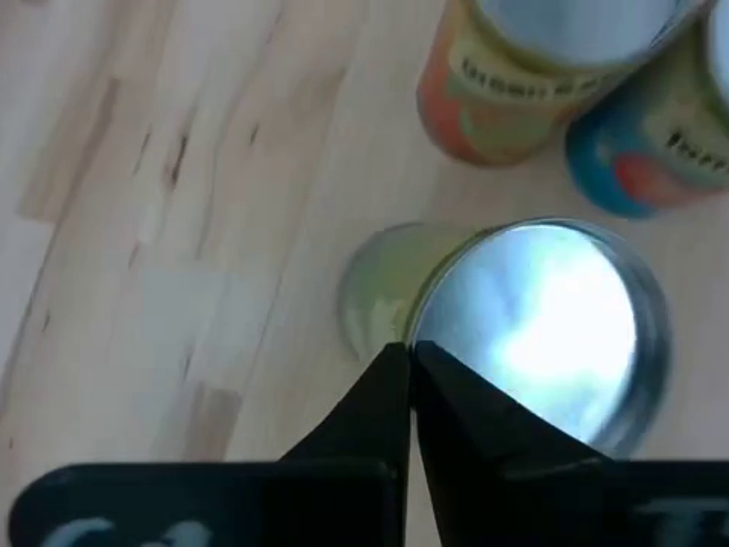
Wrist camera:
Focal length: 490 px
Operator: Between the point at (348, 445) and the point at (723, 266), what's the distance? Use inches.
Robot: Estimated: 12 in.
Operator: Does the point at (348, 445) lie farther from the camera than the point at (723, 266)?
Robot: No.
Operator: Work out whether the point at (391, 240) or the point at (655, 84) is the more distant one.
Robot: Looks like the point at (391, 240).
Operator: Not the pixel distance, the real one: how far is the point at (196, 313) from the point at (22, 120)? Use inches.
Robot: That's roughly 6 in.
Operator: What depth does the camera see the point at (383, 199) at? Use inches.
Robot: It's roughly 11 in from the lens.
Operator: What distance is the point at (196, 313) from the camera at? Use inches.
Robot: About 10 in.
